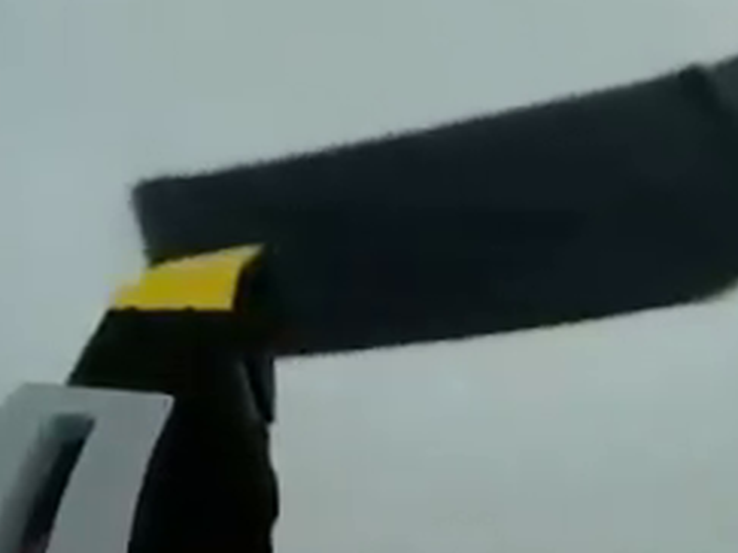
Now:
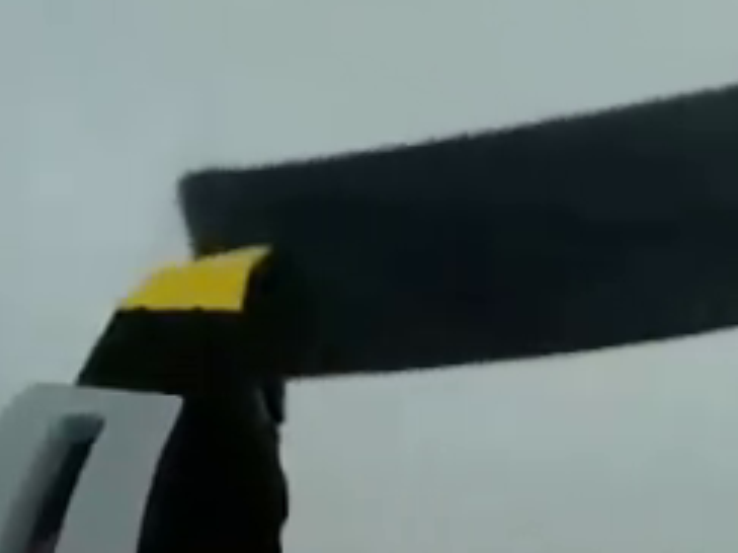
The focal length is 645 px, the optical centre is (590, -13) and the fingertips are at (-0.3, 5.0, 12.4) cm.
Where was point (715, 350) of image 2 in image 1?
[643, 332]
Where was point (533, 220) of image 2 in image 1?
[460, 212]
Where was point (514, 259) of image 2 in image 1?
[444, 249]
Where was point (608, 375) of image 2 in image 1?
[536, 356]
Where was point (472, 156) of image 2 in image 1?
[403, 155]
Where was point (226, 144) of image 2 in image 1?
[176, 154]
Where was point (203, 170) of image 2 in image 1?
[155, 178]
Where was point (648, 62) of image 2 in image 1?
[569, 61]
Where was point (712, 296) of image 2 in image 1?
[635, 279]
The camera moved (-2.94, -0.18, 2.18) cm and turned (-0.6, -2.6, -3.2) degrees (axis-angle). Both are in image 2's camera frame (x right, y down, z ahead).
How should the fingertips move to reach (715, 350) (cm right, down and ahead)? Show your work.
In image 1: (643, 332)
Lens distortion: too large to triangulate
Estimated depth ≈ 24.3 cm
Right of the camera ≈ 5.4 cm
Down from the camera ≈ 15.7 cm
From the fingertips = (right, down, depth) − fingertips = (5.4, 15.7, 24.3) − (-0.3, 5.0, 12.4) = (5.7, 10.7, 11.9) cm
Between the fingers? no
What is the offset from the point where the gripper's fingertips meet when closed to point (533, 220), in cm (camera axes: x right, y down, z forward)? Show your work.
In image 1: (460, 212)
Lens distortion: too large to triangulate
Estimated depth ≈ 26.3 cm
Right of the camera ≈ -2.5 cm
Down from the camera ≈ 10.0 cm
From the fingertips = (right, down, depth) − fingertips = (-2.5, 10.0, 26.3) − (-0.3, 5.0, 12.4) = (-2.2, 5.0, 13.9) cm
Between the fingers? no
